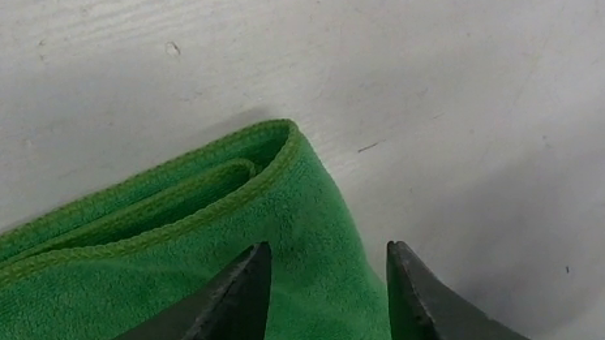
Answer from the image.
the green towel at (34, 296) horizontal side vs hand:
left
